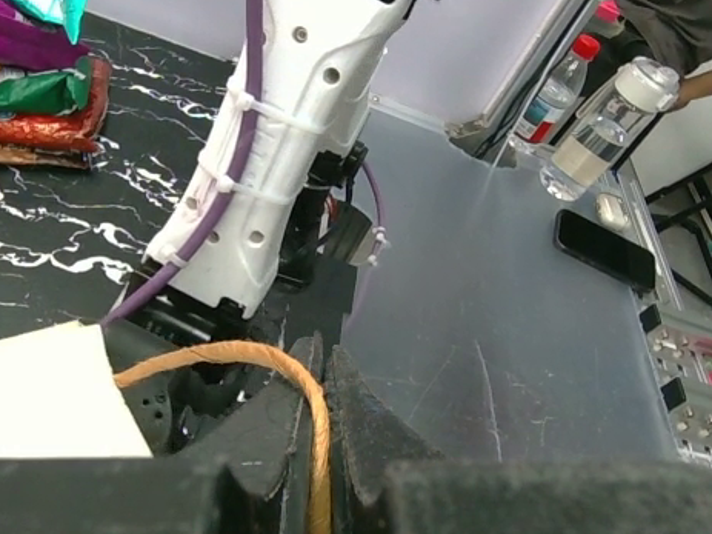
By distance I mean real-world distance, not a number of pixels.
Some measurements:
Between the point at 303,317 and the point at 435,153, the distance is 36.8 centimeters.
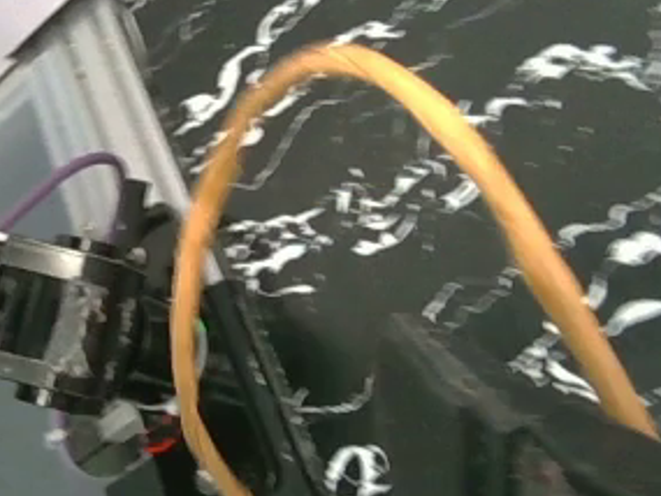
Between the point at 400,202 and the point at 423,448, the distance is 36.8 centimeters.
